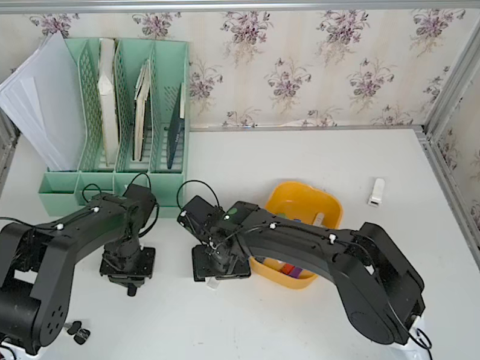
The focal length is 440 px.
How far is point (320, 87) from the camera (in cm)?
118.6
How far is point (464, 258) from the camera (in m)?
0.998
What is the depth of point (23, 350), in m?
0.525
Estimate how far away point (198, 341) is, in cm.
86.2
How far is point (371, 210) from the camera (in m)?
1.068
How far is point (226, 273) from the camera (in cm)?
84.2
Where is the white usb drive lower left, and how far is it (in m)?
(125, 336), 0.871 m
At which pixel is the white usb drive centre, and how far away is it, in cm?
(200, 295), 92.4 cm
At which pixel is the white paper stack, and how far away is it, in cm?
(45, 98), 96.5 cm
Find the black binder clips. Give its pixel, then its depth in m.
(81, 337), 0.858 m
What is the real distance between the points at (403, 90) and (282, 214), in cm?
50.0
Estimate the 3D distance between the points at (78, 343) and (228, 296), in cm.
31.2
